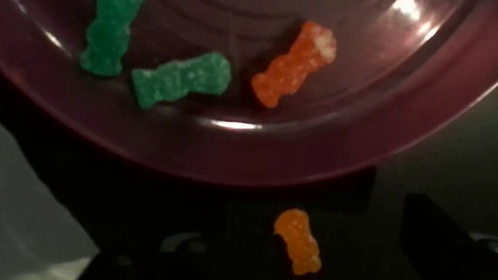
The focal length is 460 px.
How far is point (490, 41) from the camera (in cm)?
14.6
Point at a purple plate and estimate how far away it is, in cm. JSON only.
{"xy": [227, 157], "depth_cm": 14.6}
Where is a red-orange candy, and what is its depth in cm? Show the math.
Location: (295, 63)
Endpoints: (258, 101), (330, 29)
Apparent size = √((330 - 258)² + (101 - 29)²) = 102 px
Real size ≈ 3.1 cm
Depth = focal length × real size / apparent size = 460 × 3.1 / 102 = 14.0 cm
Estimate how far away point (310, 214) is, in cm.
17.9
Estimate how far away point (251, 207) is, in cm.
17.3
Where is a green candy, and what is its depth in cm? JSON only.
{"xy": [114, 22], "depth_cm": 13.1}
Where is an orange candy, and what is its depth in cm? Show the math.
Location: (297, 243)
Endpoints: (284, 247), (314, 236)
Apparent size = √((314 - 284)² + (247 - 236)²) = 32 px
Real size ≈ 1.2 cm
Depth = focal length × real size / apparent size = 460 × 1.2 / 32 = 17.2 cm
